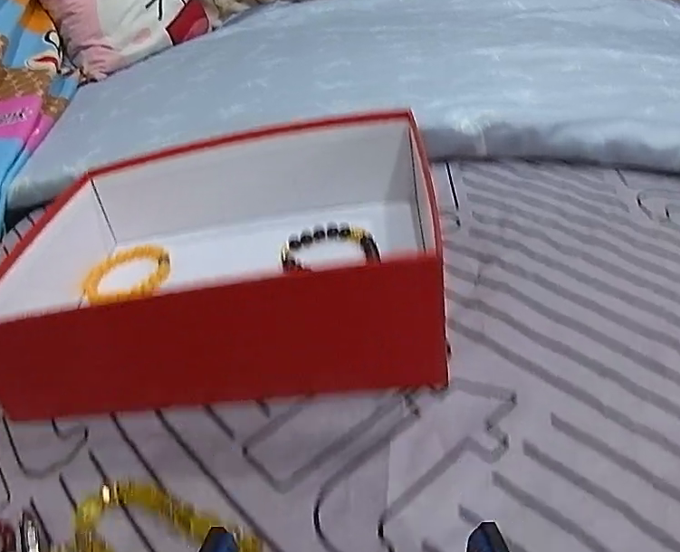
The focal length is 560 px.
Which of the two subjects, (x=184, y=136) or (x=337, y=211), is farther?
(x=184, y=136)

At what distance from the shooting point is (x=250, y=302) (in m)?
0.206

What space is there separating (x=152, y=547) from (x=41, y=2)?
3.407 ft

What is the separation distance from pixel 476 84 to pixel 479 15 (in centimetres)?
44.6

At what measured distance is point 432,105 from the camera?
1.446 feet

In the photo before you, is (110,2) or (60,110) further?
(110,2)

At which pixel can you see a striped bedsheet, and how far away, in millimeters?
(665,428), 190 millimeters

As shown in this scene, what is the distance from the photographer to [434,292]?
20.2cm

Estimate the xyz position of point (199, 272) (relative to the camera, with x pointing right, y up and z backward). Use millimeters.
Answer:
(-86, 4, -342)

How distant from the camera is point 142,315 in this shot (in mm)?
211

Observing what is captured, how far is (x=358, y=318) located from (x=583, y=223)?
188mm

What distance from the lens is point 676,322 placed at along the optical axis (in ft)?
0.784

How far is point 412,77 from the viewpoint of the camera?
0.528 meters

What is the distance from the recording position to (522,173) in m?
0.390

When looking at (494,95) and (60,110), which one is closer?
(494,95)

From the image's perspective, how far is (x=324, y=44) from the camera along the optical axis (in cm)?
73.7

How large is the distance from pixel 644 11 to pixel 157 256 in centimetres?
97.1

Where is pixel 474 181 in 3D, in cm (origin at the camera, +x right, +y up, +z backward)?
(9.3, 6.9, -38.7)
